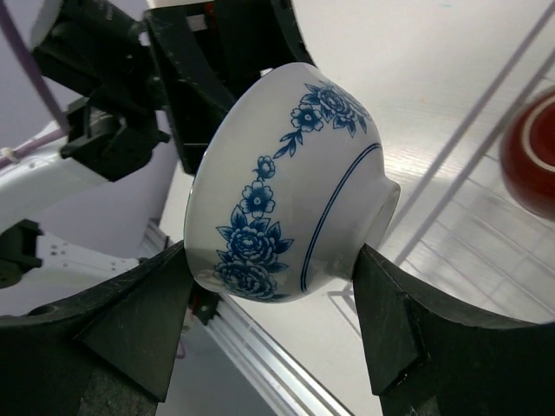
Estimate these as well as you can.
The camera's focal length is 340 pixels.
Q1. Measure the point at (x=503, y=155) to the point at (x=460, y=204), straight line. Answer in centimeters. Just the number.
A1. 11.2

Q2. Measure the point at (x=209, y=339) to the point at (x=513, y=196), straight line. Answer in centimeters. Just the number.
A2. 57.7

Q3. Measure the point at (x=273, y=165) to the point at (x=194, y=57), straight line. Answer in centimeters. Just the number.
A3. 11.0

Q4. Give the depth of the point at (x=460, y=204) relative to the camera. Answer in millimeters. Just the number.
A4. 375

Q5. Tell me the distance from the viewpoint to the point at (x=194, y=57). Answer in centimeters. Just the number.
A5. 18.7

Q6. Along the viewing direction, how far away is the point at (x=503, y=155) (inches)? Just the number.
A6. 10.7

